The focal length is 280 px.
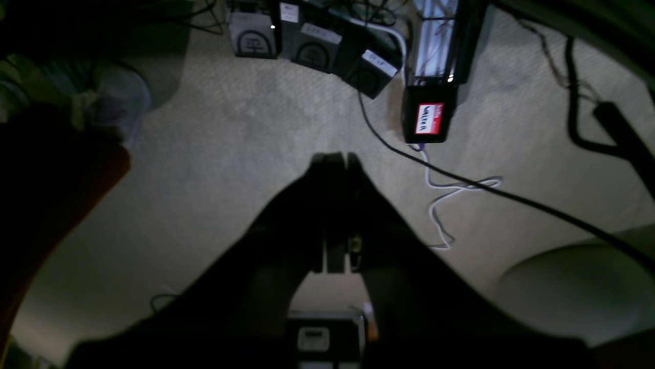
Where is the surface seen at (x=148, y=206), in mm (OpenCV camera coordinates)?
(-678, 69, 1017)

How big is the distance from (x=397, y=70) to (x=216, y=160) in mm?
591

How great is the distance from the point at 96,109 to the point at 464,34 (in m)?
0.885

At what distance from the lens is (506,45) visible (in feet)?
2.074

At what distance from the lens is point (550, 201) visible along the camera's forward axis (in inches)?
36.30

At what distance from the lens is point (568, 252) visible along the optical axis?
1054mm

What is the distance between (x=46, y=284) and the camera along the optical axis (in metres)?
1.413

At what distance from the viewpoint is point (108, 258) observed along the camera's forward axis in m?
1.255

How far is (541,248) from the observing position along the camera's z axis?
1.084 meters

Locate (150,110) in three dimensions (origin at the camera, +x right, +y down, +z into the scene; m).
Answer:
(-0.508, -0.213, 0.769)

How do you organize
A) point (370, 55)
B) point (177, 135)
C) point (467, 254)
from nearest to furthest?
1. point (370, 55)
2. point (177, 135)
3. point (467, 254)

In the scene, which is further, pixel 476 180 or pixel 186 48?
pixel 476 180

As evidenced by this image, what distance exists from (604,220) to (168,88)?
1.453m

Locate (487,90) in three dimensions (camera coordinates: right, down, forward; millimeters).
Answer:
(390, -245, 700)

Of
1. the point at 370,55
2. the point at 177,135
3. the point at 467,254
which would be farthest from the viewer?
the point at 467,254

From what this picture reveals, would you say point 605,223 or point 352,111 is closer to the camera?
point 352,111

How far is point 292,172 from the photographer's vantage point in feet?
2.891

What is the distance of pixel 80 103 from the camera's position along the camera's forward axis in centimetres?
70.4

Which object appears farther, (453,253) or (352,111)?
(453,253)

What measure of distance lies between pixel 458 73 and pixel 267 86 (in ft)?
1.466

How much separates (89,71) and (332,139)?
0.630m

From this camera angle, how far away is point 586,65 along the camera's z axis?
2.203ft

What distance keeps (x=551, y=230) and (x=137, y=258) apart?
1.716 meters
